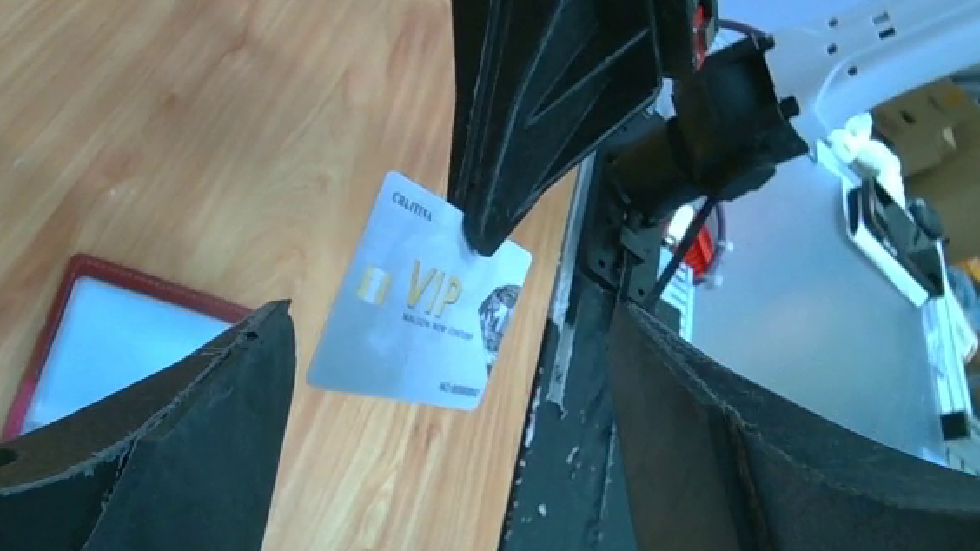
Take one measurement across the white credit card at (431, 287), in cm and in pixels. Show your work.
Physical size ~ 5.3 cm
Edge pixels: (390, 396), (460, 211)
Size in pixels = sqrt((460 - 390)**2 + (396 - 211)**2) = 198 px
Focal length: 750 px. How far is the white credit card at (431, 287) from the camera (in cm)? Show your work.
Distance = focal length * physical size / size in pixels = 750 * 5.3 / 198 = 20.1 cm
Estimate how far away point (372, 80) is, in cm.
47.8
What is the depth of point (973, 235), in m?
2.827
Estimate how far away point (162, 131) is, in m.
0.376
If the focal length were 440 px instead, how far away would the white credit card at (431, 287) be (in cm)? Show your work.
Distance = focal length * physical size / size in pixels = 440 * 5.3 / 198 = 11.8 cm
